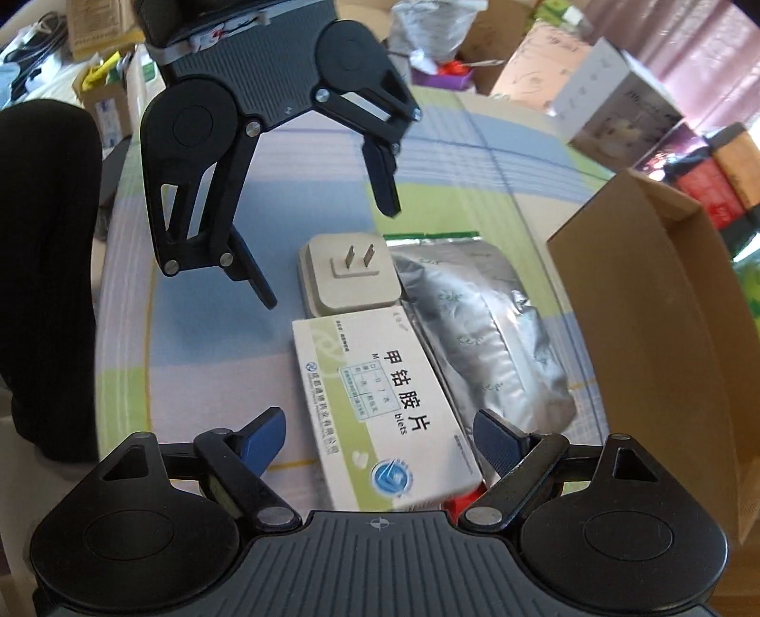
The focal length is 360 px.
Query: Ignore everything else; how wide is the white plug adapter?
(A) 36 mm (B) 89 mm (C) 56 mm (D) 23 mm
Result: (C) 56 mm
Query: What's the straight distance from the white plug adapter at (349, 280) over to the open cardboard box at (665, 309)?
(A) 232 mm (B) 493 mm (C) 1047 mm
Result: (A) 232 mm
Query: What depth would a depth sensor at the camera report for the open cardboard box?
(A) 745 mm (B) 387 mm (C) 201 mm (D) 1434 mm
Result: (C) 201 mm
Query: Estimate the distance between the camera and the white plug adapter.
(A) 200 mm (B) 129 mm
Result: (A) 200 mm
